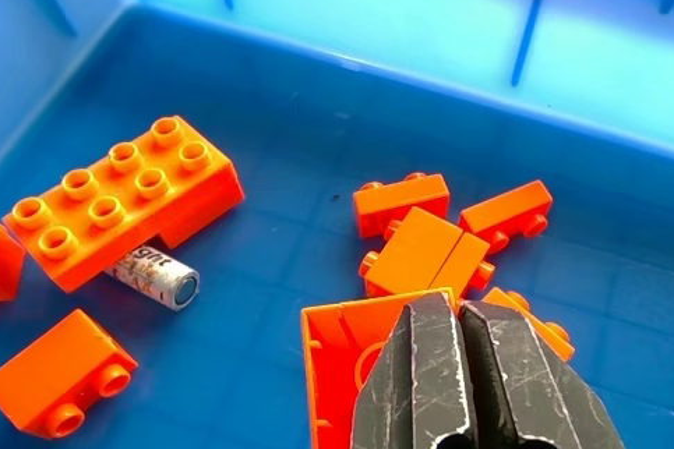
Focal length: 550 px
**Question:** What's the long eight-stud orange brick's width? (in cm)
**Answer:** 3.0cm

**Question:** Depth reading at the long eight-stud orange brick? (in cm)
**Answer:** 16.4cm

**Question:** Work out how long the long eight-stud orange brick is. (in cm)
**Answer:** 6.0cm

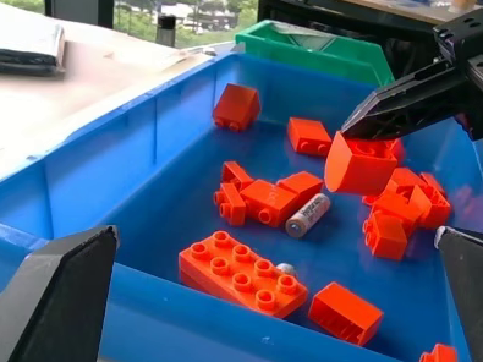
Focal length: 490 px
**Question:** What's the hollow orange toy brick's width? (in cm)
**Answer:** 3.3cm

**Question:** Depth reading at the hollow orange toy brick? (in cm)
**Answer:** 28.9cm

